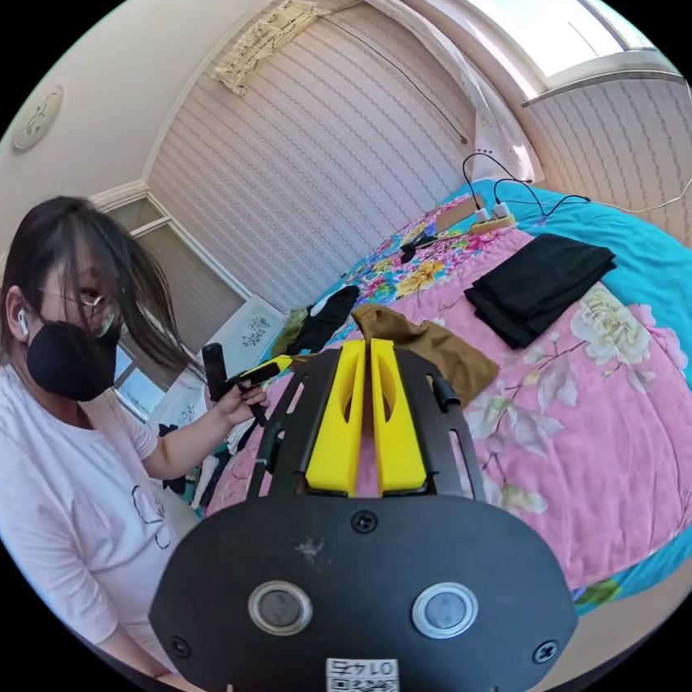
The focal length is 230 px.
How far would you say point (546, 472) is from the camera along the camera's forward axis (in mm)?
179

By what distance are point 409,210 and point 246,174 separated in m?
1.35

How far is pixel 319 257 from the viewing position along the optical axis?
1883mm

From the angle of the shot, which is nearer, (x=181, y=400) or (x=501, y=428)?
(x=501, y=428)

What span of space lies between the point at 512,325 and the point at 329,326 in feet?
2.92

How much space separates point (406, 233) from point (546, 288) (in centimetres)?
121.7

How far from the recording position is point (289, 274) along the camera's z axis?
80.85 inches

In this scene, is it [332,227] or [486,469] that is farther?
[332,227]

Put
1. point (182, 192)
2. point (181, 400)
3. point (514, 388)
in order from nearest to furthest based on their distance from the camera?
point (514, 388) < point (181, 400) < point (182, 192)

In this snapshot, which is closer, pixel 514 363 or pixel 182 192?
pixel 514 363

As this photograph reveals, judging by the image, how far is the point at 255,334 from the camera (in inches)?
79.08

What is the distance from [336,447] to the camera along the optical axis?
6.8 cm

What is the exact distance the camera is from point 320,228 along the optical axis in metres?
1.71

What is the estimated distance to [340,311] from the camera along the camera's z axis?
3.781 feet

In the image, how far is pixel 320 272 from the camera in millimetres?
1979

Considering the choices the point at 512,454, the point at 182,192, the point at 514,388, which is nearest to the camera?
the point at 512,454

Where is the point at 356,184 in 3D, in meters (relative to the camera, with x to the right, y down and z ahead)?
(0.053, -1.163, 1.425)

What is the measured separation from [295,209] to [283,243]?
32.5cm

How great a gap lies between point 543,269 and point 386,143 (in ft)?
4.84

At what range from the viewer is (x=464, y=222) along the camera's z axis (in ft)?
2.78

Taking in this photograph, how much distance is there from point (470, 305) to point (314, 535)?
55.5cm

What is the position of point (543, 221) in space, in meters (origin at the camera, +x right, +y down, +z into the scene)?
(0.555, -0.355, 0.440)

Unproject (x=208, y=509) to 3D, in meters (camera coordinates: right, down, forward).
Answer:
(-0.671, 0.774, 0.831)
